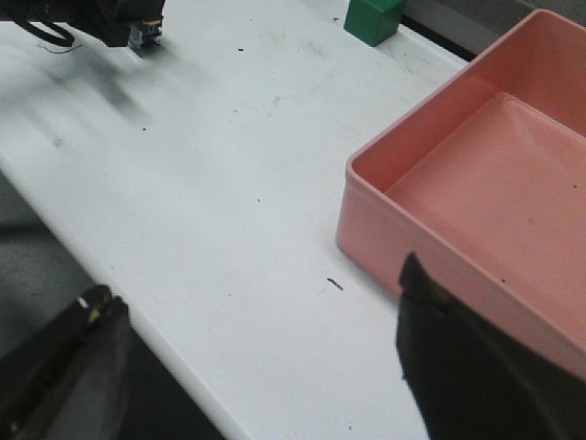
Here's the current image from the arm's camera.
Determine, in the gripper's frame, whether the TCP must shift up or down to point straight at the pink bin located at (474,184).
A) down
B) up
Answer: A)
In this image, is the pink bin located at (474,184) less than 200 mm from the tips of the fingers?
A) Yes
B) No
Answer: B)
